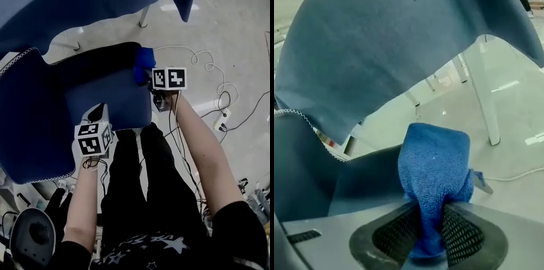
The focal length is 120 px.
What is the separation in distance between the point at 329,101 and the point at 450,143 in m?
0.40

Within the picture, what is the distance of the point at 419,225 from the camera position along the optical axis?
0.09 metres

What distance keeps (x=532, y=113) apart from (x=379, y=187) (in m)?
0.80

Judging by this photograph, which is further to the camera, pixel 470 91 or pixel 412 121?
pixel 412 121

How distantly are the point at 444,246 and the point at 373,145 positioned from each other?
52.0 cm

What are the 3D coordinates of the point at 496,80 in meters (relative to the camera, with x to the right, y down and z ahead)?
(0.661, -0.440, 0.719)

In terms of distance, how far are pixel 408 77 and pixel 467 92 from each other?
2.492ft

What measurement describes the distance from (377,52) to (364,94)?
5.17 inches

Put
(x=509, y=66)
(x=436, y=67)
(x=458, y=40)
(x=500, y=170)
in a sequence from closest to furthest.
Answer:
1. (x=458, y=40)
2. (x=436, y=67)
3. (x=500, y=170)
4. (x=509, y=66)

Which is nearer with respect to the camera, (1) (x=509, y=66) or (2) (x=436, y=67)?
(2) (x=436, y=67)

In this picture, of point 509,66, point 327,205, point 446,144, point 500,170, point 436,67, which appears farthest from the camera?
point 509,66

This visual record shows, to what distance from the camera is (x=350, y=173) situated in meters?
0.33

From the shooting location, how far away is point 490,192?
1.278ft

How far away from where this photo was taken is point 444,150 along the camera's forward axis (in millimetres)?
108

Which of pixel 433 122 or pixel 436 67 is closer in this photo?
pixel 436 67

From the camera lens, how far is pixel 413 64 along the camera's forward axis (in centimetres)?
26.2

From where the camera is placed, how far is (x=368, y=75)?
0.958ft

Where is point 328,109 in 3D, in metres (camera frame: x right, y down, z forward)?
(-0.272, -0.084, 0.368)

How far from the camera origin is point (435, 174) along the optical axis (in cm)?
9.6

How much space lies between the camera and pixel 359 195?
248mm

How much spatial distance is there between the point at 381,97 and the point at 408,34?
0.606ft

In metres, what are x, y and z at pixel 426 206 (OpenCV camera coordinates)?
(0.013, 0.060, 0.088)

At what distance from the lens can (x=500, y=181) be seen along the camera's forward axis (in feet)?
1.32
